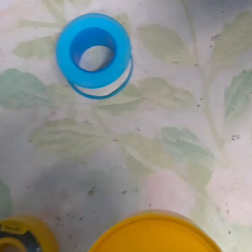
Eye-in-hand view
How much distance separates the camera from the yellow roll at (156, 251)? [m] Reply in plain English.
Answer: The camera's distance to the yellow roll at (156, 251) comes out to 0.088 meters.
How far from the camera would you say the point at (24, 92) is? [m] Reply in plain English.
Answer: The camera's distance to the point at (24, 92) comes out to 0.217 meters.
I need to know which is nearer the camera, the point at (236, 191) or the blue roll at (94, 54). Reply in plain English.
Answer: The point at (236, 191) and the blue roll at (94, 54) differ in depth, and the closer of them is the point at (236, 191).
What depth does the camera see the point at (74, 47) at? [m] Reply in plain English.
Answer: Along the camera's viewing axis, the point at (74, 47) is 0.203 meters out.
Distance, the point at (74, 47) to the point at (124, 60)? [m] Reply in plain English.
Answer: The segment joining the point at (74, 47) and the point at (124, 60) has a length of 0.039 meters.
